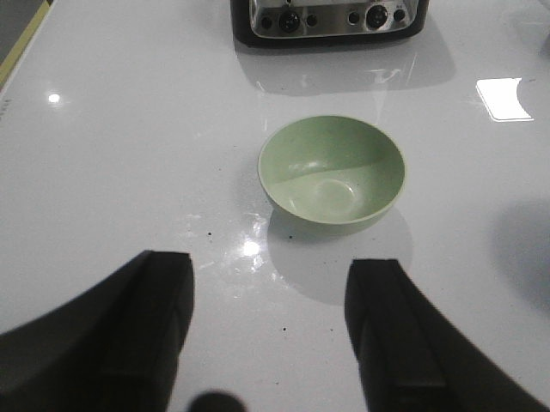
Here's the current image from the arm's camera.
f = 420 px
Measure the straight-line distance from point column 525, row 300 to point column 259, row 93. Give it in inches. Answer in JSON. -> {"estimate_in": 14.4}
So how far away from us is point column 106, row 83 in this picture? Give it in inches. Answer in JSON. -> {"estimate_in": 22.4}
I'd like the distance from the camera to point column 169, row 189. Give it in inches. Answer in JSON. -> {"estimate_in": 17.6}
